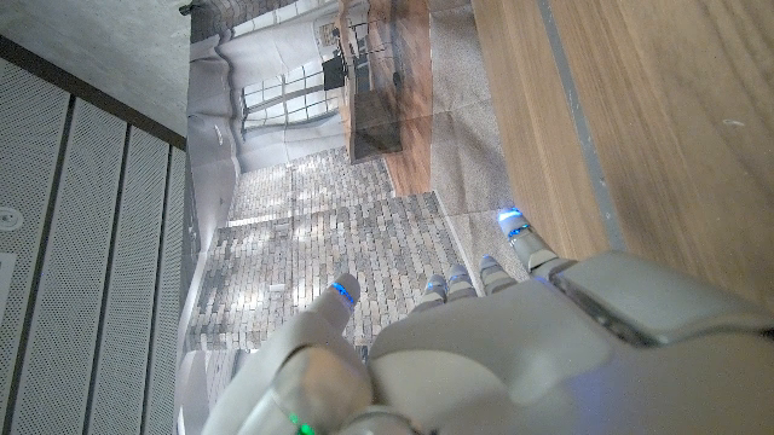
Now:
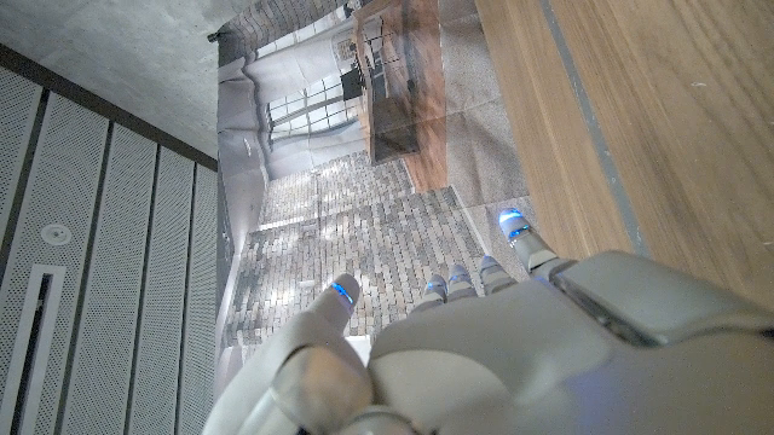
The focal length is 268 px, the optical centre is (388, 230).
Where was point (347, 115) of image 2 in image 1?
[327, 106]
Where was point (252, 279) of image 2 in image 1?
[218, 279]
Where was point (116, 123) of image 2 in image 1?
[79, 98]
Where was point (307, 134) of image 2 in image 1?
[284, 125]
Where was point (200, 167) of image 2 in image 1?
[175, 152]
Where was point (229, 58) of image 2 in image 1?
[202, 35]
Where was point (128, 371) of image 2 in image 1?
[89, 366]
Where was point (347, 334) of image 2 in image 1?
hidden
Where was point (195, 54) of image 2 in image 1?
[166, 28]
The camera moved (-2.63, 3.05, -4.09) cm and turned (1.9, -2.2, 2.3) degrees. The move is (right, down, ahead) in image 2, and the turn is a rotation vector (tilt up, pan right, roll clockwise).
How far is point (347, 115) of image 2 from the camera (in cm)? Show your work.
Same point in image 1: (327, 106)
Lens distortion: small, but non-square pixels can throw off triangulation
Estimated depth ≈ 72.3 cm
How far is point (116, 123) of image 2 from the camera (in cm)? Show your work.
Same point in image 1: (79, 98)
Lens distortion: small, but non-square pixels can throw off triangulation
Estimated depth ≈ 124.9 cm
